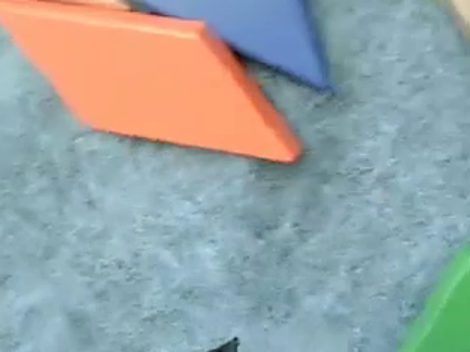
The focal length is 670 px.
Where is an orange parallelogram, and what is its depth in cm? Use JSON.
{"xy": [145, 75], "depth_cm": 14.2}
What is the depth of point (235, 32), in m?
0.14
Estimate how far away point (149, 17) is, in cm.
13.9
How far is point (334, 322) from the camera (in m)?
0.17
